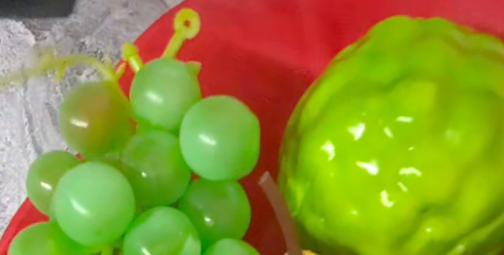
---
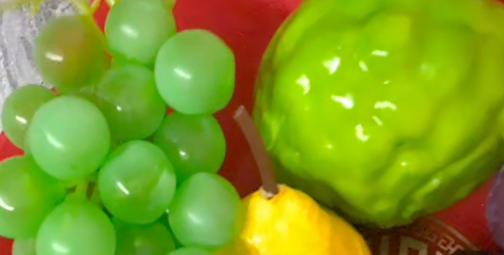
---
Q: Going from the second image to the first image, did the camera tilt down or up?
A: up
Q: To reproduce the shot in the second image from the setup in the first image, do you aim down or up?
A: down
